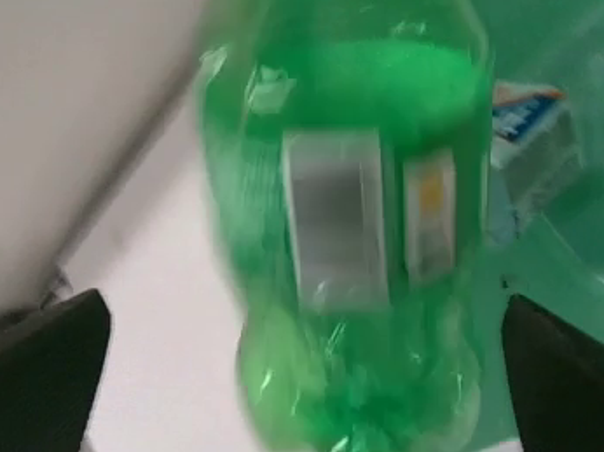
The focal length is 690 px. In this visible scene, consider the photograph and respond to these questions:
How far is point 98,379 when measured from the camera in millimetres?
146

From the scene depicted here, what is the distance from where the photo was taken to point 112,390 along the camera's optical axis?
0.935 m

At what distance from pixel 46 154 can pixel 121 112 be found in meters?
0.093

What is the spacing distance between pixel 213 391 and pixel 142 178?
0.268 m

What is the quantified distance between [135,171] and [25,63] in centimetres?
24.7

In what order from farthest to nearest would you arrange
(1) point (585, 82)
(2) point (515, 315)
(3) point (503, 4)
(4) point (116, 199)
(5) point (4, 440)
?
(4) point (116, 199)
(1) point (585, 82)
(3) point (503, 4)
(2) point (515, 315)
(5) point (4, 440)

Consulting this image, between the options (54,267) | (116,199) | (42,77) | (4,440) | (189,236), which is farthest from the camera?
(54,267)

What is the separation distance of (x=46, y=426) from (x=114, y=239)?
31.32 inches

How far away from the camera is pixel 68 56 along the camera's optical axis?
24.85 inches

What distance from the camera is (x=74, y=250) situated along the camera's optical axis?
3.170 feet

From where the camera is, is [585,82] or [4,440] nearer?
[4,440]

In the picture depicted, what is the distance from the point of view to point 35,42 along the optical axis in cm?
59.6

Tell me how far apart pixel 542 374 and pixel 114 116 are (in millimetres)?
697

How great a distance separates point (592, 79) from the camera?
42.1 centimetres

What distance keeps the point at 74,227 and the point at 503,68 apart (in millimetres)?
685

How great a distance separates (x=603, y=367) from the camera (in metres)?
0.099

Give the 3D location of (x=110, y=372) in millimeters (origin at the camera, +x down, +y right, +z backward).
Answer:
(198, -257, -930)

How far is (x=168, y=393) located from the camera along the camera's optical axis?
0.844 meters

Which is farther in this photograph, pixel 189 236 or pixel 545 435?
pixel 189 236

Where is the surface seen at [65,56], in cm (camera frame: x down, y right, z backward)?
(-15.4, -21.5, -63.0)

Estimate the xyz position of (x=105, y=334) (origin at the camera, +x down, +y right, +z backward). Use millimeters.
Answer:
(24, -43, -154)

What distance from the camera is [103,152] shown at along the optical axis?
0.811 metres

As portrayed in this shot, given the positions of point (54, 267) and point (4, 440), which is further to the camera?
point (54, 267)
